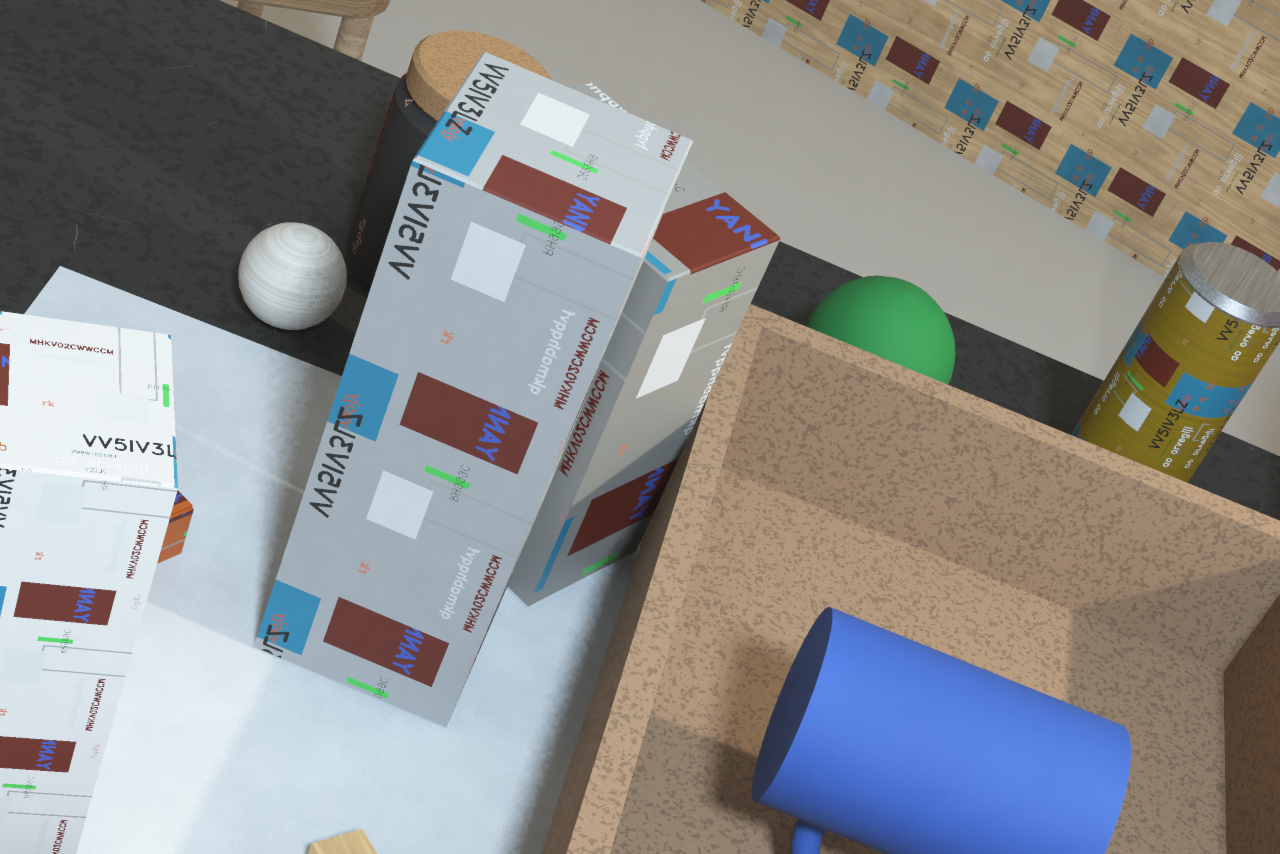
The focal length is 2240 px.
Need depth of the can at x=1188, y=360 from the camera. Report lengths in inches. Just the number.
36.0

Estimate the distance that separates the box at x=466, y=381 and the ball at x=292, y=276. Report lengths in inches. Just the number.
8.3

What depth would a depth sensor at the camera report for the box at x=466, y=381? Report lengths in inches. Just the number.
26.9

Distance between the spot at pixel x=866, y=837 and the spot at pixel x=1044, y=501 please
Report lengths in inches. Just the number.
9.1

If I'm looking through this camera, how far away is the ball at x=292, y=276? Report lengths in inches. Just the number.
34.3

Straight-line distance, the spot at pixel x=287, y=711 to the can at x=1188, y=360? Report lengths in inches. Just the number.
15.7

